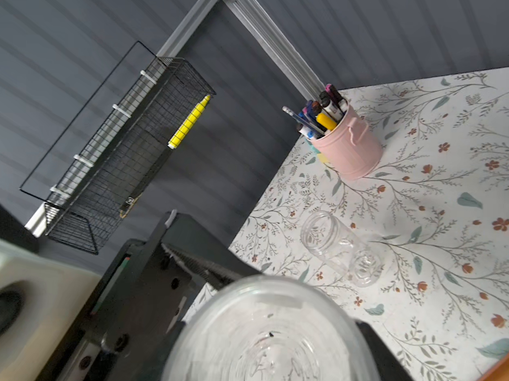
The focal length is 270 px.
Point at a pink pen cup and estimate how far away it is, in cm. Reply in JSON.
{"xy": [351, 148], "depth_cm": 46.8}
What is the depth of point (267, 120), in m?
0.772
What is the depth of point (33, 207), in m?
0.555
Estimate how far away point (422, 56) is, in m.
0.510
